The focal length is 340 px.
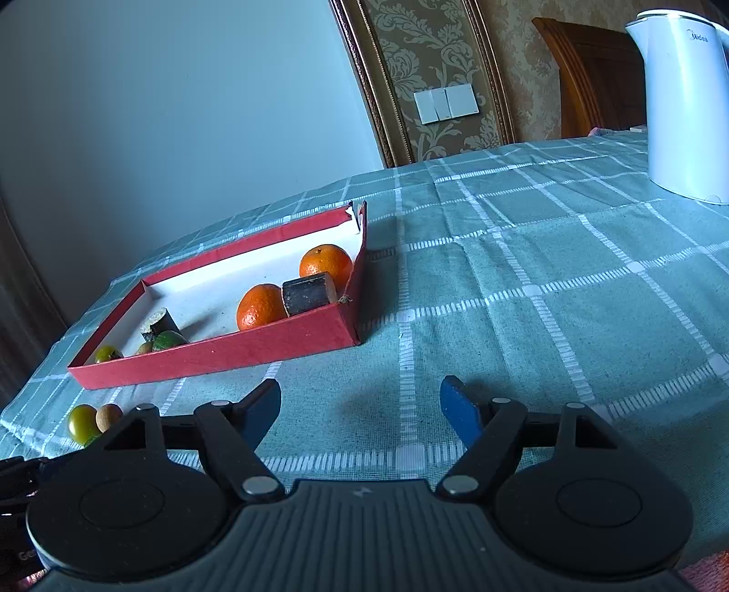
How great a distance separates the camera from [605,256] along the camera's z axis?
8.35 inches

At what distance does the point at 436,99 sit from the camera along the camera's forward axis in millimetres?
761

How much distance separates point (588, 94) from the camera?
0.713m

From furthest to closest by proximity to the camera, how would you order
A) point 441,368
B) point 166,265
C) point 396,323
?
point 166,265, point 396,323, point 441,368

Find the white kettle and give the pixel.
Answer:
(684,105)

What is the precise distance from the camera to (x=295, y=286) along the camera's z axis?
0.780ft

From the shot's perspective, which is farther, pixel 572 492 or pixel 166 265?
pixel 166 265

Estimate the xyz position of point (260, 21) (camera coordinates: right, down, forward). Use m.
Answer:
(-0.268, -0.750, 0.642)

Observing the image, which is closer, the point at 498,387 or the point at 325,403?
the point at 498,387

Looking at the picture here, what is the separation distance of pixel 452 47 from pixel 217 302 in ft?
2.857

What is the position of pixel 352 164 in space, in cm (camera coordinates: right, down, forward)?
(-2.4, -38.6, 88.9)

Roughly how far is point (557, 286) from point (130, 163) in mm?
1049

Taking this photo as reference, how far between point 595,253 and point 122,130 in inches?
43.21

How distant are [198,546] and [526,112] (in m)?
1.176

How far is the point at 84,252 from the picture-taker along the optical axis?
0.830 metres

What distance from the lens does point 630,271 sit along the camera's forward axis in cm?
18.9

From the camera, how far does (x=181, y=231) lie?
88.3cm

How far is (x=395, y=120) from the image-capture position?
773 millimetres
